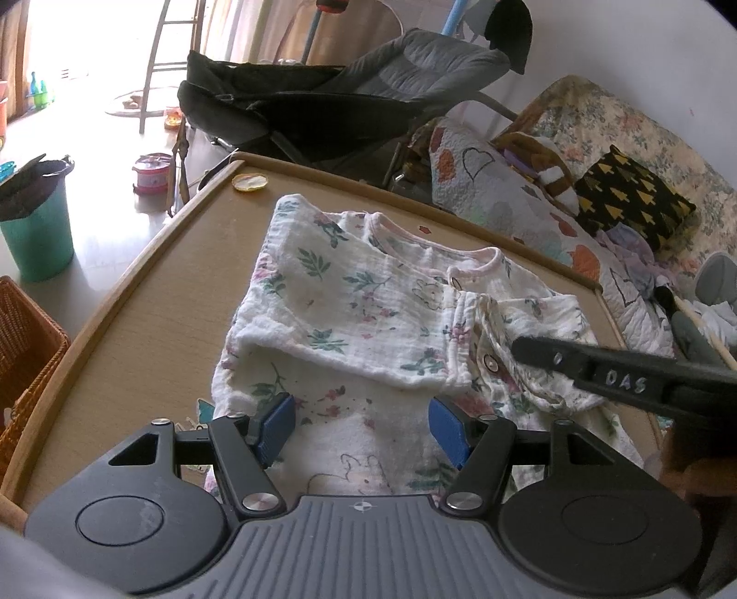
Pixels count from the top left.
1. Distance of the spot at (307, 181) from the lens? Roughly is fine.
0.34 m
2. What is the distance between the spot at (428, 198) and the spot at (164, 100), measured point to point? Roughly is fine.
1.64 m
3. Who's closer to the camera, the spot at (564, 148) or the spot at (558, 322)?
The spot at (558, 322)
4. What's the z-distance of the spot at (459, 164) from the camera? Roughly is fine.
0.97 m
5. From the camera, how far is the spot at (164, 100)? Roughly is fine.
1.45 m
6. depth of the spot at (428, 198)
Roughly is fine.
1.15 m
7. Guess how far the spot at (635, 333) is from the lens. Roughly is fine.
0.58 m
